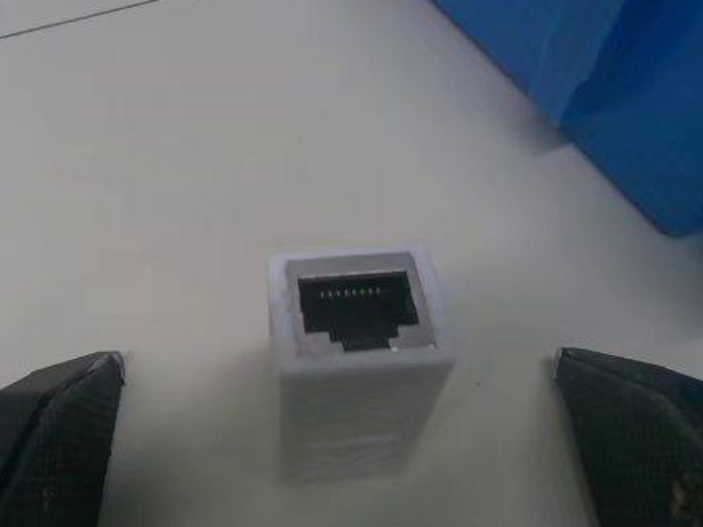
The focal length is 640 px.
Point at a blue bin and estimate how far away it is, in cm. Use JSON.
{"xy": [610, 55], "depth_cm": 11.1}
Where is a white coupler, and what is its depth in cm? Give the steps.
Position in the image: (356, 359)
Edge pixels: (277, 370), (452, 356)
Apparent span = √((452 − 277)² + (370 − 356)²) = 176 px
True span ≈ 2.1 cm
Depth = focal length × true span / apparent span = 640 × 2.1 / 176 = 7.6 cm
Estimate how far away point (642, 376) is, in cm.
7.9
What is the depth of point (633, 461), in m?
0.08
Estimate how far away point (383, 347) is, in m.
0.07
